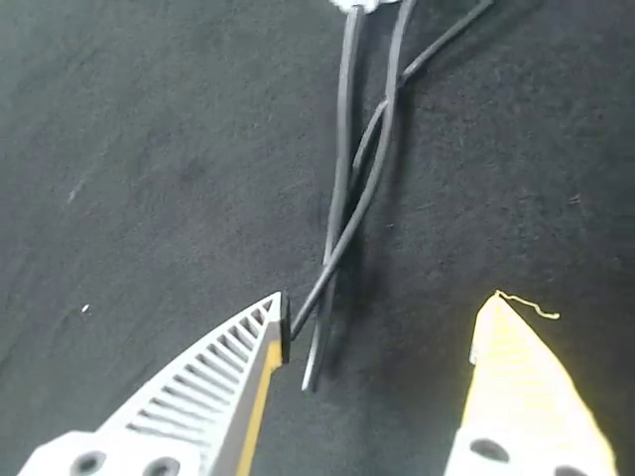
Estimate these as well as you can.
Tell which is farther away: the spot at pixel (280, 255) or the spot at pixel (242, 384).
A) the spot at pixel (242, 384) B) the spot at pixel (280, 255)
B)

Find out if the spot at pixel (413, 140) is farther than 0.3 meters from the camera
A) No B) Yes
A)

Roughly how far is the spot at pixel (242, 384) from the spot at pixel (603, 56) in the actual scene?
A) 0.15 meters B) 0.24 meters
A)

